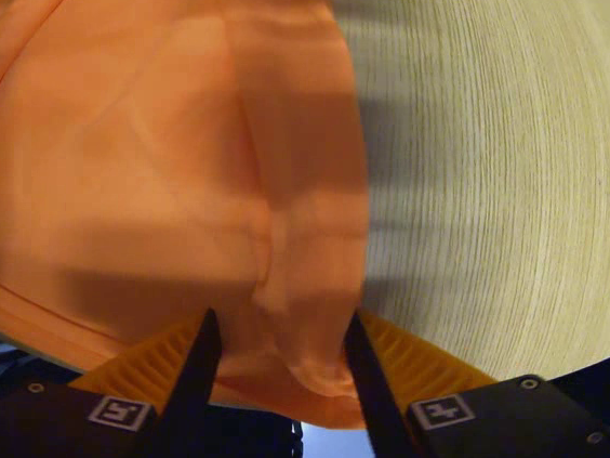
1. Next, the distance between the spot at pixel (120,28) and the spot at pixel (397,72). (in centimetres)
The distance is about 14.2 centimetres.
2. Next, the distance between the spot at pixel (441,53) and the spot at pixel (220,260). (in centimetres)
The distance is about 15.2 centimetres.
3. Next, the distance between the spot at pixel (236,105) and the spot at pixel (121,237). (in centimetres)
The distance is about 8.3 centimetres.
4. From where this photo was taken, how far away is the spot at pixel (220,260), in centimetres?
Close to 13.9 centimetres.
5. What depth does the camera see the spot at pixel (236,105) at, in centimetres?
It's about 13.6 centimetres away.
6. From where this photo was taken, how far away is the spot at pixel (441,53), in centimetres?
Somewhere near 14.1 centimetres.
